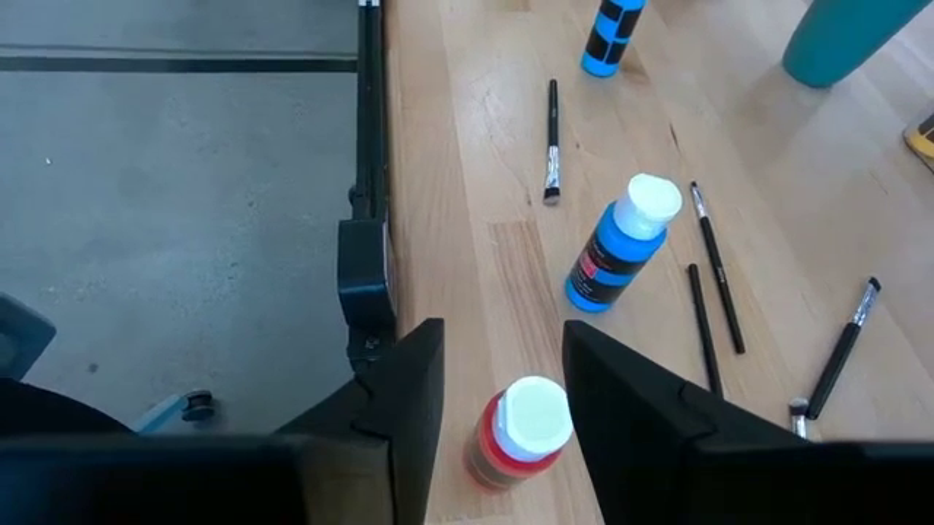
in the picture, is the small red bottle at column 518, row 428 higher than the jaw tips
no

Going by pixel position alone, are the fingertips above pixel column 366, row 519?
yes

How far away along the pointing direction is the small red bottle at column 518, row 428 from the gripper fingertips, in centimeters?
around 3.6 centimeters

